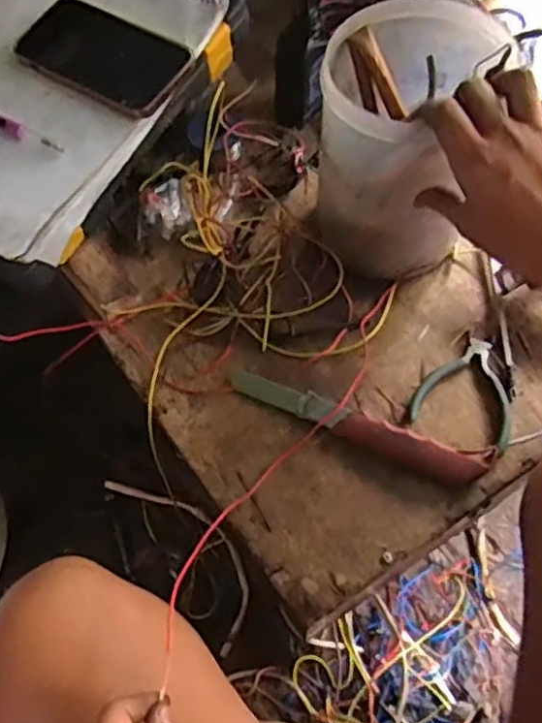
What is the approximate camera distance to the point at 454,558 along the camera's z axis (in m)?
0.84

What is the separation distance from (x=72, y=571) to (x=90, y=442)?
421 mm

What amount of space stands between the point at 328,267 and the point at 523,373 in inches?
7.26

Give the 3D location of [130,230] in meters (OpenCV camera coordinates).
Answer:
(-0.135, -0.125, 0.661)

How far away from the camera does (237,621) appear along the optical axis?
79.2cm

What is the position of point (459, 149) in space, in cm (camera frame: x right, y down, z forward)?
(11.8, -13.4, 45.9)

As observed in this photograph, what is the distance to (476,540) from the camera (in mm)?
847

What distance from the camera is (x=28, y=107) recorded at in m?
0.60

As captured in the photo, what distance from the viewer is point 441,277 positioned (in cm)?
64.3

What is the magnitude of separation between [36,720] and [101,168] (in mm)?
419

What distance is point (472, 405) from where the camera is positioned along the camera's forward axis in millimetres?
576

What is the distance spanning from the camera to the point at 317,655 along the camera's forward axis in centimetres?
76.4

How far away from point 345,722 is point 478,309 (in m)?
0.45

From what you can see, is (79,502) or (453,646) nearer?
(453,646)

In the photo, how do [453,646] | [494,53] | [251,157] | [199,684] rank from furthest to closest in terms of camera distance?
[453,646], [251,157], [494,53], [199,684]

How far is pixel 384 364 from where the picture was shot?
0.59 metres

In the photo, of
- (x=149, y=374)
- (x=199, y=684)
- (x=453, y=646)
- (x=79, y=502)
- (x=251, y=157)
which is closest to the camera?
(x=199, y=684)

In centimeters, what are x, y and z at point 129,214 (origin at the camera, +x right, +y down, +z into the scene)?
(-13.7, -14.1, 66.6)

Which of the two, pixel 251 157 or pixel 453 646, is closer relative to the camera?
pixel 251 157

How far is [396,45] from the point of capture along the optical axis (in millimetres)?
586

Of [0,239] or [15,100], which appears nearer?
[0,239]

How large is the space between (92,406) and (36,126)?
1.291 ft

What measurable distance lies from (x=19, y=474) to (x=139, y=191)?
42.3 cm
